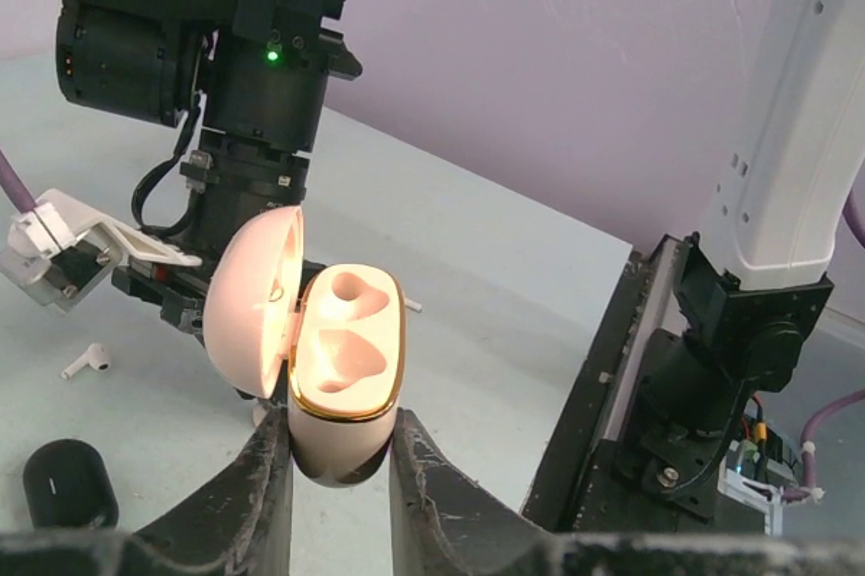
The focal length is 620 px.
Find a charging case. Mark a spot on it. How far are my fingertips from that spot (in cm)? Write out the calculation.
Where the fingertips would meet: at (348, 421), depth: about 14.9 cm
Charging case: at (334, 332), depth: about 12.8 cm
Forward = object depth - fingertip depth = 12.8 - 14.9 = -2.1 cm
Right of the fingertips: about -0.2 cm
Down from the fingertips: about -2.1 cm
Straight-line distance = sqrt(forward^2 + right^2 + down^2) = sqrt((-2.1)^2 + (-0.2)^2 + (-2.1)^2) = 3.0 cm
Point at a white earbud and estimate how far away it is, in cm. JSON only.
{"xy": [96, 360], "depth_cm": 39.5}
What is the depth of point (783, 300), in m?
0.363
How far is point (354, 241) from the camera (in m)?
0.574
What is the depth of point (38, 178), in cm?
54.3
